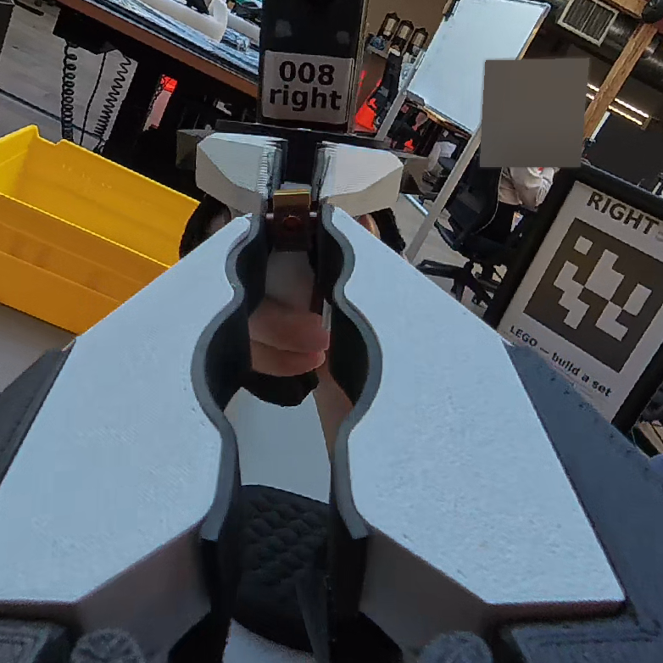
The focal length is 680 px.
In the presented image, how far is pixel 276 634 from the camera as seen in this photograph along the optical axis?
1.450ft

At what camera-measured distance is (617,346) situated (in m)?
0.908

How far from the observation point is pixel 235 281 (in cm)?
11.0

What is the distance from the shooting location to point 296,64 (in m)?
0.287

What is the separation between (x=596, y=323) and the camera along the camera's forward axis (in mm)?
924

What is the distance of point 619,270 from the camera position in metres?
0.898
